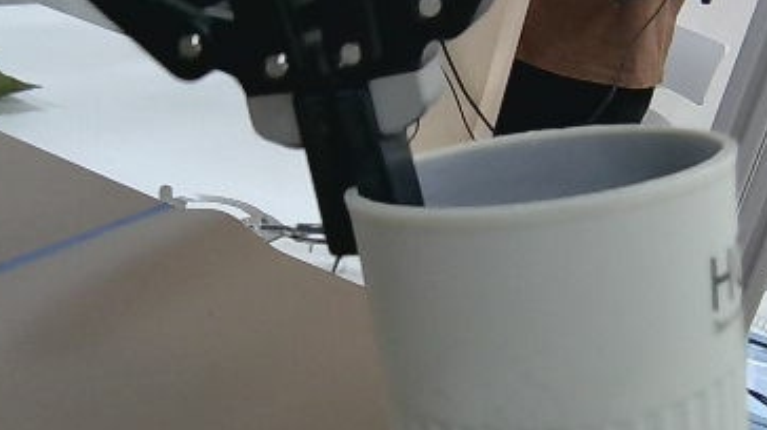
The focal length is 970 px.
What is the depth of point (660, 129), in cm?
22.8
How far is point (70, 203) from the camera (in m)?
0.719
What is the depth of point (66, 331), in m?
0.560
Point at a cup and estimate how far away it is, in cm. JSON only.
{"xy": [555, 300], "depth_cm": 17.1}
